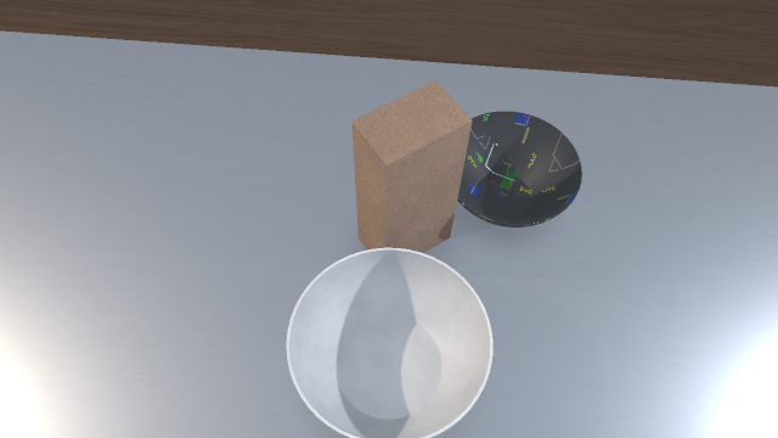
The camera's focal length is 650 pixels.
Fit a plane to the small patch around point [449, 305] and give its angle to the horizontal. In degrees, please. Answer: 60 deg
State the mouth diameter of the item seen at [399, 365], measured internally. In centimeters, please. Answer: 20.2 centimeters
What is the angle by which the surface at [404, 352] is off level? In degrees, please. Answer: 0 deg
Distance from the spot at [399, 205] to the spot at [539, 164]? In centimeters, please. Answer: 26.2 centimeters
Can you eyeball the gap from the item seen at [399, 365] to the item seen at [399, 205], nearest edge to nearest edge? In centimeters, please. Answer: 0.9 centimeters
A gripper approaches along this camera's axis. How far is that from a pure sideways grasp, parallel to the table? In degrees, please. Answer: 59 deg
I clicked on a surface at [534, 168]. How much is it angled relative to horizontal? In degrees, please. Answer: 48 deg
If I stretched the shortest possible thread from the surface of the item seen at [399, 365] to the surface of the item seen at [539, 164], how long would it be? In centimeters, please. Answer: 8.4 centimeters
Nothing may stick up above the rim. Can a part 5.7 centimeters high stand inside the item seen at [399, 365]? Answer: Yes
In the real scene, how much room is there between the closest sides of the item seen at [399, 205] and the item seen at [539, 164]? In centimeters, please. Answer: 0.9 centimeters
